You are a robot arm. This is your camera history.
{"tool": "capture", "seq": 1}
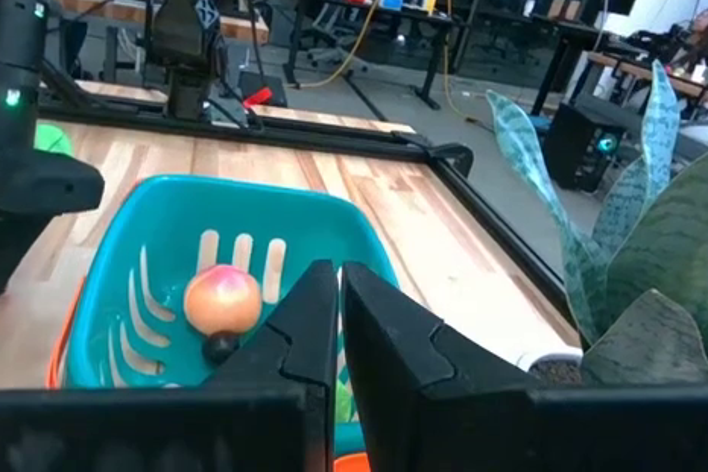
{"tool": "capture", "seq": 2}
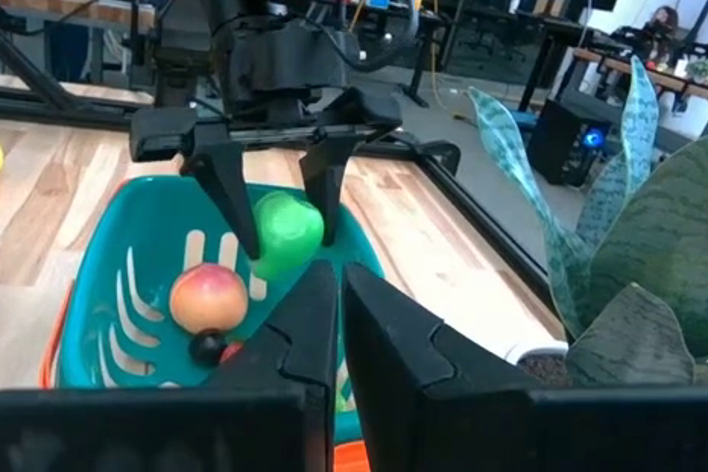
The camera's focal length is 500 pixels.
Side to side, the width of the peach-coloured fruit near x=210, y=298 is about 6.2 cm.
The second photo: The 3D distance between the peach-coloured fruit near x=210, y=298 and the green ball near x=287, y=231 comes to 11.2 cm.
